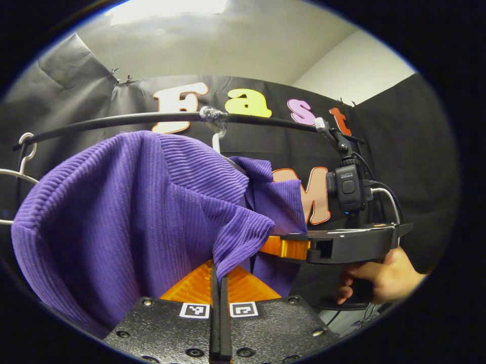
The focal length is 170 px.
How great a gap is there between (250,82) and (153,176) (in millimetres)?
909

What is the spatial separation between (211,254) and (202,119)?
0.19 meters

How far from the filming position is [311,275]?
560 mm

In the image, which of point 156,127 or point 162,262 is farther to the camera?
point 156,127

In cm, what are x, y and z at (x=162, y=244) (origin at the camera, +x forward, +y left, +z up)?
(9.4, 5.4, -5.0)

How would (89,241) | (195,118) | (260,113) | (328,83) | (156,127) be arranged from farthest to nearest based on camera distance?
1. (328,83)
2. (260,113)
3. (156,127)
4. (195,118)
5. (89,241)

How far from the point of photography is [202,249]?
116 millimetres

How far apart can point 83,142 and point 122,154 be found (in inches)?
21.47

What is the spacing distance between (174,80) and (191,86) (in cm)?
17.8

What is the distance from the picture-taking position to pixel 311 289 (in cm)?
53.2

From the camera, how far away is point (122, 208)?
0.08m

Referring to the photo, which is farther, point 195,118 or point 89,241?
point 195,118

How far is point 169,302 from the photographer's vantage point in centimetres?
5.4

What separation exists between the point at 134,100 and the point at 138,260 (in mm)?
837

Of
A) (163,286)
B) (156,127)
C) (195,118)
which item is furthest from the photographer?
(156,127)

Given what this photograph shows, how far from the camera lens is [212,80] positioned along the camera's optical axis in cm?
70.4

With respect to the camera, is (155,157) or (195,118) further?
(195,118)

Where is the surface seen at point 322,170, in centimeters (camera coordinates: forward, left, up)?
(66.0, -35.8, 5.8)

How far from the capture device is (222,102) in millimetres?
660

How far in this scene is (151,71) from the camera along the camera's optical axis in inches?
45.97

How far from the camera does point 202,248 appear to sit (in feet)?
0.38

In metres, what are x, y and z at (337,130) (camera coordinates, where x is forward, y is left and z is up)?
(0.825, -0.595, 0.355)

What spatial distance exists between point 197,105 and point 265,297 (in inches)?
28.93
